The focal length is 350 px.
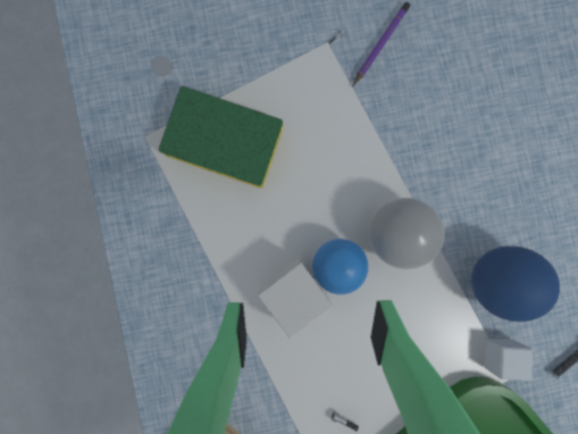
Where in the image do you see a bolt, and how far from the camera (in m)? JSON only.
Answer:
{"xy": [343, 422], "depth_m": 0.332}

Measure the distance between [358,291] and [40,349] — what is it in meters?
1.15

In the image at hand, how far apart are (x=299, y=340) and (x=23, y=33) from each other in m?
1.34

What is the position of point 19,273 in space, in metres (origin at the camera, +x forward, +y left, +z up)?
(1.075, 0.826, -0.173)

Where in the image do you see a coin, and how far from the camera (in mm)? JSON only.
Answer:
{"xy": [161, 66], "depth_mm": 349}

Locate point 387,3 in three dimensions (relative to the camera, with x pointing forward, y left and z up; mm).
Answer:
(357, -101, 217)

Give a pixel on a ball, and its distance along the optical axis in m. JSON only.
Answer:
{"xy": [340, 266], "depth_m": 0.295}

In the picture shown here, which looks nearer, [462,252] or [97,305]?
[462,252]

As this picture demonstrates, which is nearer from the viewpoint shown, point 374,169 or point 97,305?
point 374,169

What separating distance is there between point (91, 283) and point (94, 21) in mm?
926

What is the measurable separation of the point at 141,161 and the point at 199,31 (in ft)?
0.47

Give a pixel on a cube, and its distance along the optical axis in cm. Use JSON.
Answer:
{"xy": [508, 359], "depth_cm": 31.5}

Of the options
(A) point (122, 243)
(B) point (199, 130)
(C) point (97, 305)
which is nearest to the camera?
(B) point (199, 130)

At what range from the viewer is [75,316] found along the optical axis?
1.07m

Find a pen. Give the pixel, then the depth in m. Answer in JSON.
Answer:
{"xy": [382, 42], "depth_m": 0.346}

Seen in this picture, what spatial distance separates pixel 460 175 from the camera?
1.153 feet

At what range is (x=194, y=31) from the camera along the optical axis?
0.35 meters

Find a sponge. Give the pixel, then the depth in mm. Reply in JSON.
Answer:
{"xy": [222, 136], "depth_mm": 323}

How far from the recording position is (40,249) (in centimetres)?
107.9

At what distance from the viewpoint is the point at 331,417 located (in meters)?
0.34

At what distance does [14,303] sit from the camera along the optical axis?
107.1 centimetres

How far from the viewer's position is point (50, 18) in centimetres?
110.6

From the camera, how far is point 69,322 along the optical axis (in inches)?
42.20
